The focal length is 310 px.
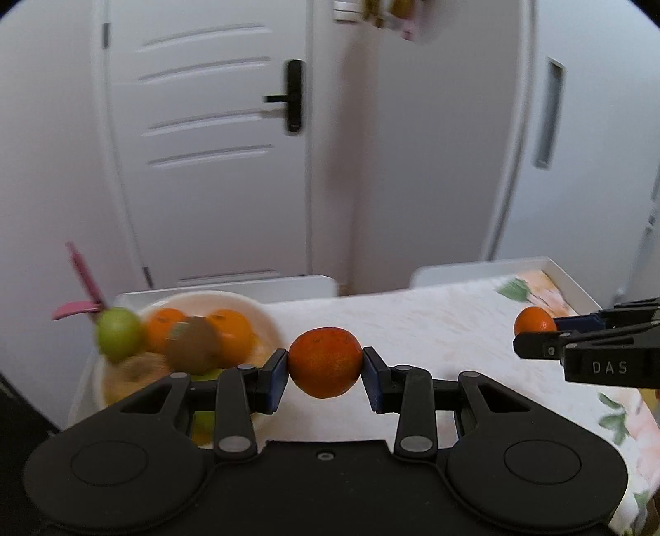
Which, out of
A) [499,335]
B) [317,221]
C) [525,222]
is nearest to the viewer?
[499,335]

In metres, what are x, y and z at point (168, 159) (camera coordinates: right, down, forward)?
(-0.599, -0.484, 0.987)

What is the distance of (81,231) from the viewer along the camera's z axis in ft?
2.62

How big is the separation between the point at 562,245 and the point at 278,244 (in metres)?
1.06

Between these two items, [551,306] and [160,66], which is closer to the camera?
[551,306]

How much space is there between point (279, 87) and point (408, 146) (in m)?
0.56

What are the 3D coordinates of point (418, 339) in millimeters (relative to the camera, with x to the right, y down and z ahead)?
(103, 59, 336)

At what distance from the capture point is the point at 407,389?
0.297ft

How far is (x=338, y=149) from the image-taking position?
1.10m

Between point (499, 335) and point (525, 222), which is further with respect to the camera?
point (525, 222)

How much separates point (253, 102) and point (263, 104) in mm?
40

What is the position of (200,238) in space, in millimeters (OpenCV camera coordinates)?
(-531, -204, 1211)

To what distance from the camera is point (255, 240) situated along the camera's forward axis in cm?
127.0

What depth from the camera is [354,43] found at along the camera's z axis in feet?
2.79

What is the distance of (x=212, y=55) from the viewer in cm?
79.5

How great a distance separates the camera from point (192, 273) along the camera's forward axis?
1300mm

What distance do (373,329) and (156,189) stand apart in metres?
1.09

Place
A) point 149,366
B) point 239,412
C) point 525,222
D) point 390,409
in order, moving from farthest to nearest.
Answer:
point 525,222 → point 149,366 → point 390,409 → point 239,412

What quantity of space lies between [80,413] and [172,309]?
0.15m

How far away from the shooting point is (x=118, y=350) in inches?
9.09

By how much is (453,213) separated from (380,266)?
1.611 feet

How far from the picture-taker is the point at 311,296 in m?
0.38

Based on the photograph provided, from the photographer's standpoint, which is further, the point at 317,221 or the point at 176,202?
the point at 317,221
